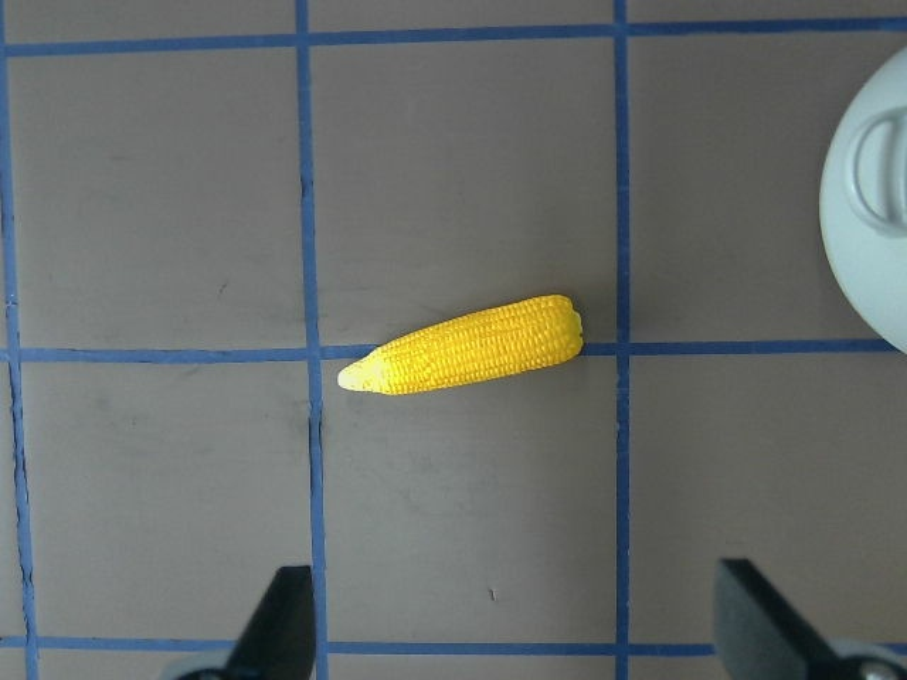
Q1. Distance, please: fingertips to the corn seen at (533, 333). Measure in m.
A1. 0.310 meters.

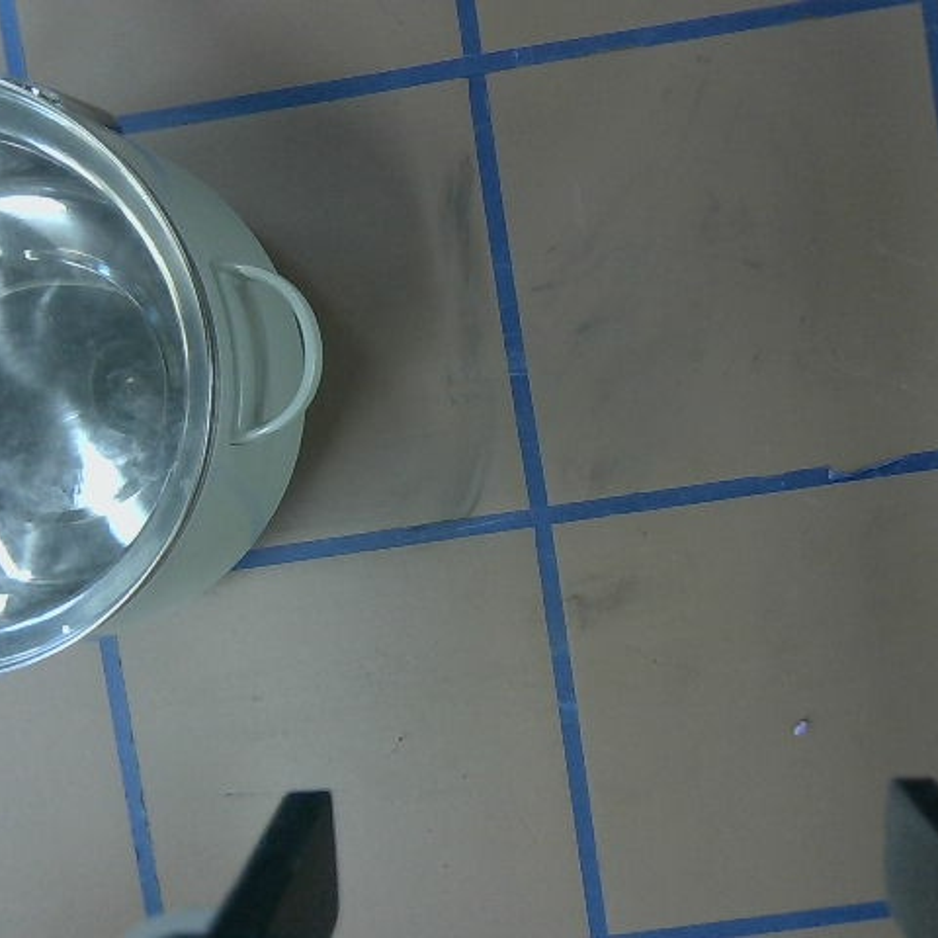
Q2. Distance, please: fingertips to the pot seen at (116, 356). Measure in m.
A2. 0.364 meters.

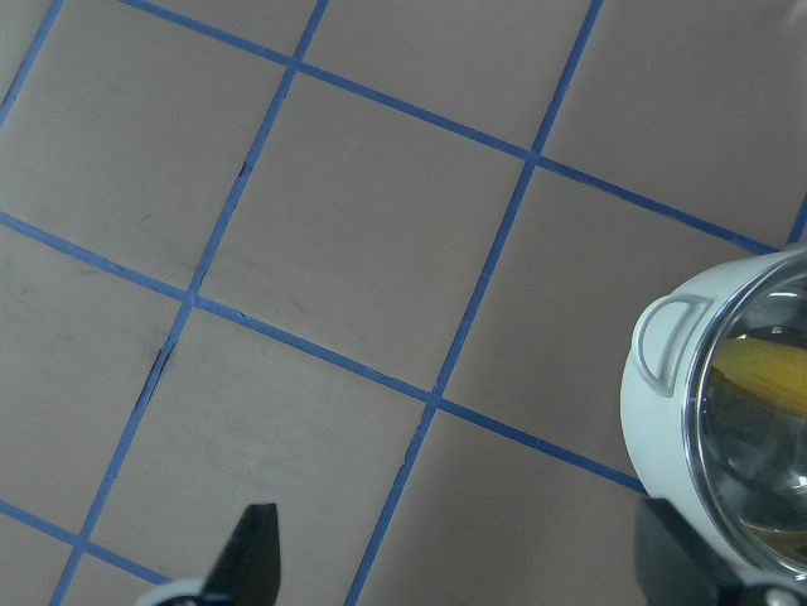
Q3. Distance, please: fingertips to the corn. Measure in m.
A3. 0.368 meters.

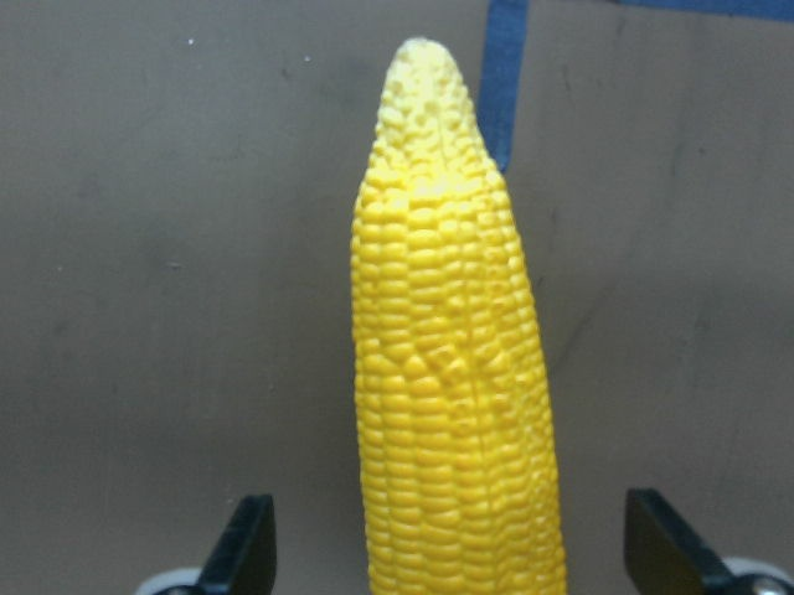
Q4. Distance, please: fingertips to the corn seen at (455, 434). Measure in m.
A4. 0.045 meters.

